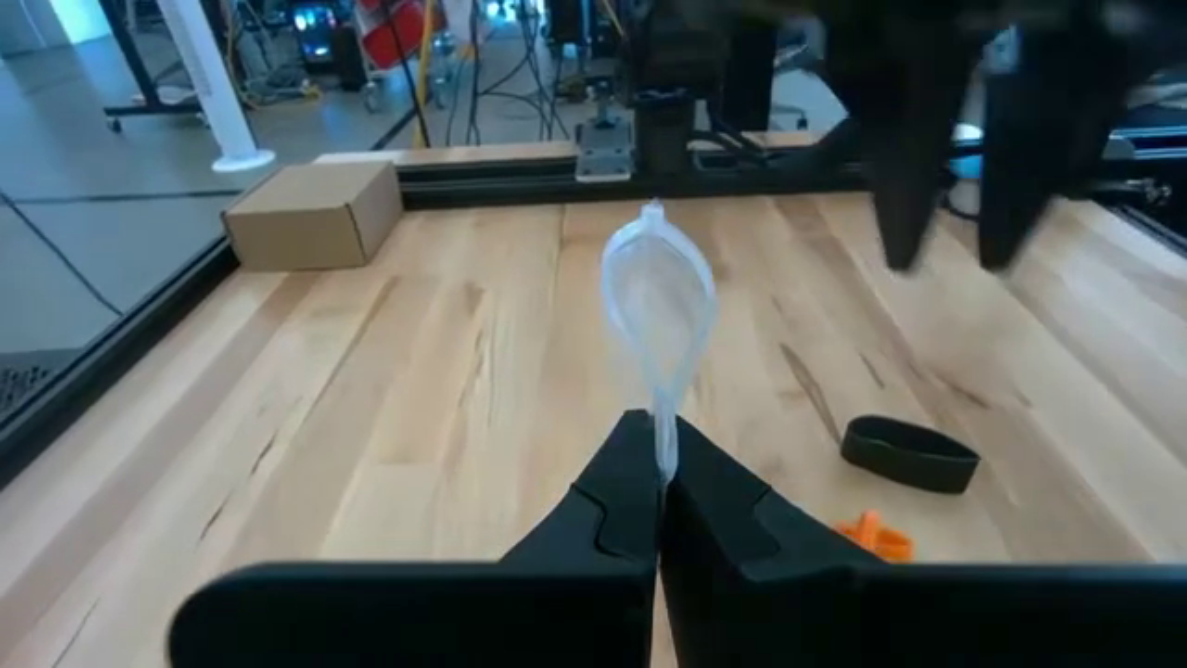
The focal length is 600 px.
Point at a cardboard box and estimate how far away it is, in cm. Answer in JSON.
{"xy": [310, 221], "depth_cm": 46.0}
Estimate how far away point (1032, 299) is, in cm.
39.4
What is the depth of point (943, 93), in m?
0.17
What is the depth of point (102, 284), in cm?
204.8
